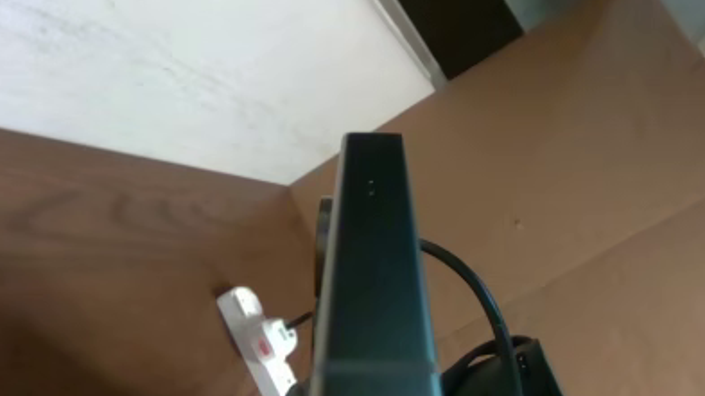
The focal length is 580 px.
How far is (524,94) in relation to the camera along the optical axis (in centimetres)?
108.9

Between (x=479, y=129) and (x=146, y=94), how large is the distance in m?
0.663

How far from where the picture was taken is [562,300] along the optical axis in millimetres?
1031

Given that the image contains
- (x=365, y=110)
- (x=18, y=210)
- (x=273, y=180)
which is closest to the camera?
(x=18, y=210)

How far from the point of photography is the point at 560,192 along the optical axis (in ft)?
3.441

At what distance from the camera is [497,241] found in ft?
3.548

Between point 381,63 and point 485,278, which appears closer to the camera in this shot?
point 381,63

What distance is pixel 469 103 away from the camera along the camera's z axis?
3.702ft

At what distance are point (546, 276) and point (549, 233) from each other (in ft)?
0.258

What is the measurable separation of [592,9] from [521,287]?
20.79 inches

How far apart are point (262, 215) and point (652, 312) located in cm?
70.0

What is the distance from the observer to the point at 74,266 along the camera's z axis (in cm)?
57.5

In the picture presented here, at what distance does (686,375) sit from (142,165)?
3.031 feet

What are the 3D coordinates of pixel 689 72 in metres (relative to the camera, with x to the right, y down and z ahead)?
(0.584, -0.218, 0.982)

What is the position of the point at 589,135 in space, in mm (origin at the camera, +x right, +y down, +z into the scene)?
(429, -114, 1038)

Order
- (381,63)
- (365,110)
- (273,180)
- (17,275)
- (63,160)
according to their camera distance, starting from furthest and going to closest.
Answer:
(273,180), (365,110), (381,63), (63,160), (17,275)

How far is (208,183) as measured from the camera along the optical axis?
36.50 inches

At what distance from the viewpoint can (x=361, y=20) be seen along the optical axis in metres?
0.727

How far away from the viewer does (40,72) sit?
54.0 centimetres

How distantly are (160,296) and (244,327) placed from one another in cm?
12.5

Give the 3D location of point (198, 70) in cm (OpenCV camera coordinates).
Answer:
(-16.8, -14.0, 64.9)

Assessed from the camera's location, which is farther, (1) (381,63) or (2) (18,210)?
(1) (381,63)

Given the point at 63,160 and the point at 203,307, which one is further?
the point at 203,307
